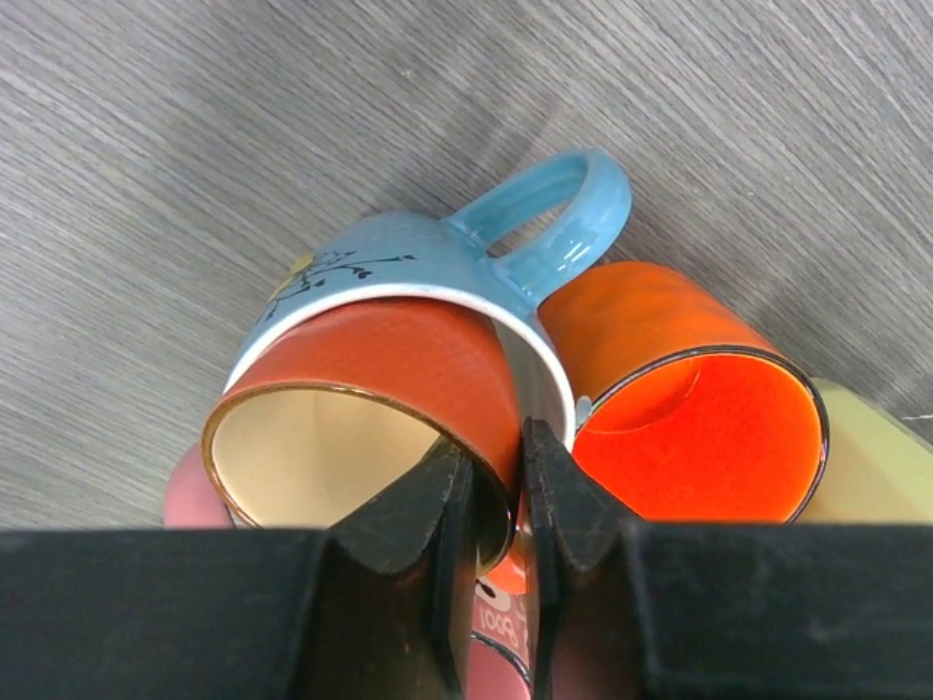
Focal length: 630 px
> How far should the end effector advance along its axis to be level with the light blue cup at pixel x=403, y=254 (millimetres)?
Approximately 26 millimetres.
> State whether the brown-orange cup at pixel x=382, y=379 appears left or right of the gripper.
Left.
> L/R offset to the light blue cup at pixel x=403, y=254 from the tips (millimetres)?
Best guess: 21 millimetres left.
